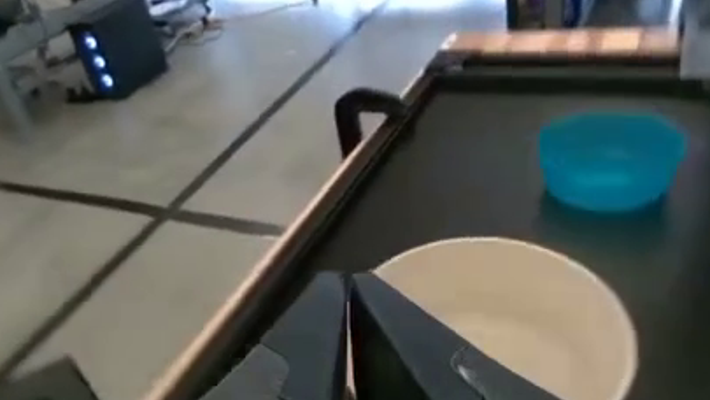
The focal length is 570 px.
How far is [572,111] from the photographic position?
68.9cm

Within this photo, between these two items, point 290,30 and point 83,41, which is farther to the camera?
point 290,30

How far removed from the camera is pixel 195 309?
1.902 m

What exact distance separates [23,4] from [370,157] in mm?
3696

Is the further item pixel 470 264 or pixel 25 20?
pixel 25 20

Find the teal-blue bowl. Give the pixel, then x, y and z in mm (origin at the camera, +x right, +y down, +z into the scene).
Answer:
[610,160], at (237, -37, 557)

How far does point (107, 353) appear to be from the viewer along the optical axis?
1789 mm

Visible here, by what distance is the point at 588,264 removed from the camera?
497 mm

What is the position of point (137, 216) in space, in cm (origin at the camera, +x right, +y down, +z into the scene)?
(-99.2, 7.5, 248.6)

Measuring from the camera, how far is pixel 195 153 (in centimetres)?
290.1

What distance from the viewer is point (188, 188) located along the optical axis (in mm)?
2604

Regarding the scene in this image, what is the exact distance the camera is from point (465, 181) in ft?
2.038

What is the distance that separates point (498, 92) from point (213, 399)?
750 mm

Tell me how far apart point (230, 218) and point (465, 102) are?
172.7 cm

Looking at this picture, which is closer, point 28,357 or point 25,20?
point 28,357

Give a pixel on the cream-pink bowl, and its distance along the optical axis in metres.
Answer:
(518, 318), 0.434 metres

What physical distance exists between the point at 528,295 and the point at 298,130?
251.6 centimetres

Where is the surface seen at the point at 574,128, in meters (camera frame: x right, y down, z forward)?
(0.209, -0.069, 0.572)

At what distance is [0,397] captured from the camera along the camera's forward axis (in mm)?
853
